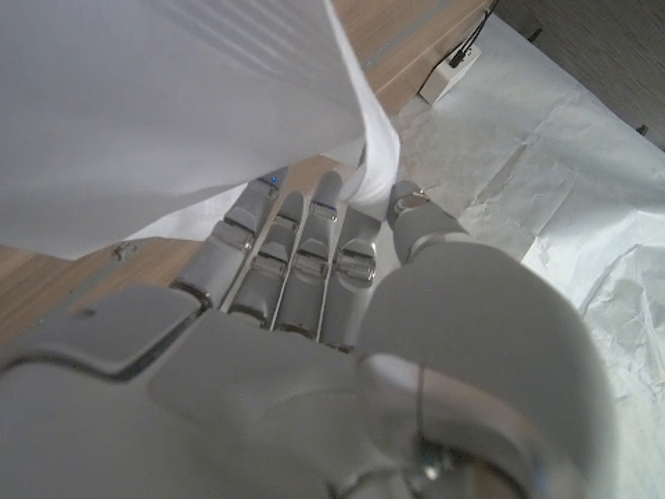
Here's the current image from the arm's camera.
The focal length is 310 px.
the spot at column 642, row 211 range from camera ... 67.5cm.
proximity winner the spot at column 585, row 258 vs the spot at column 518, row 111 ... The spot at column 585, row 258.
range the spot at column 518, row 111 to the spot at column 625, row 379 ... 56.0cm.
the spot at column 625, row 379 camera range ... 60.6cm.
the spot at column 631, row 481-the spot at column 507, row 63 closer to camera ... The spot at column 631, row 481.
sensor-to-spot at column 628, row 352 distance ... 62.1cm.
